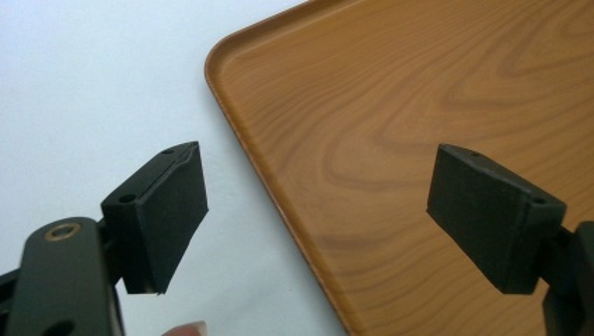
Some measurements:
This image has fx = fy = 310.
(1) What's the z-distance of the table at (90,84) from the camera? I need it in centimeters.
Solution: 22.4 cm
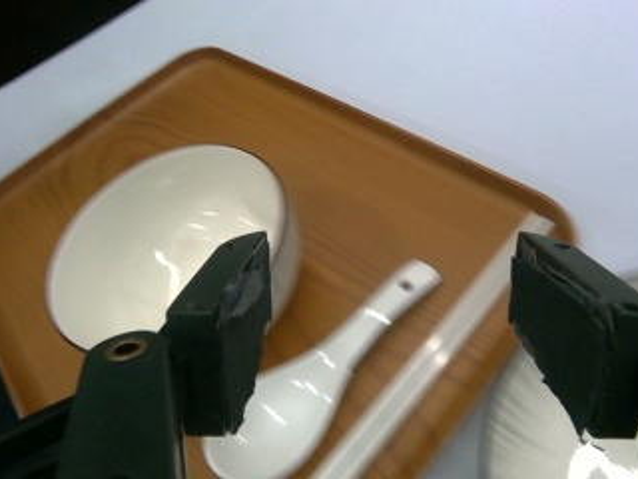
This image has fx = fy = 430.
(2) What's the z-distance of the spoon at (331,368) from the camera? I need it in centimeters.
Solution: 20.0 cm
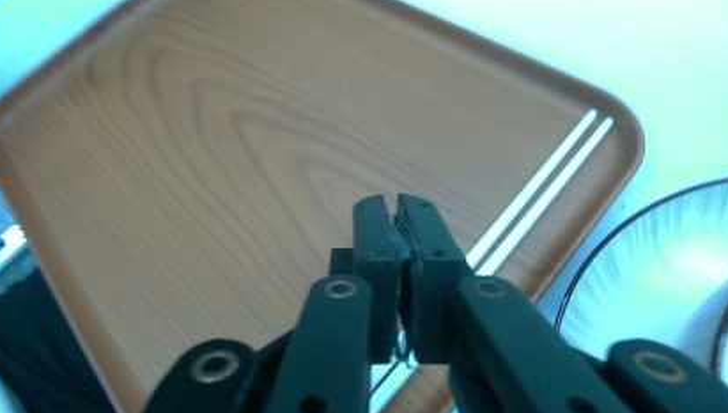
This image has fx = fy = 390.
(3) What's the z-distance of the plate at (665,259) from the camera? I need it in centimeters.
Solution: 15.4 cm
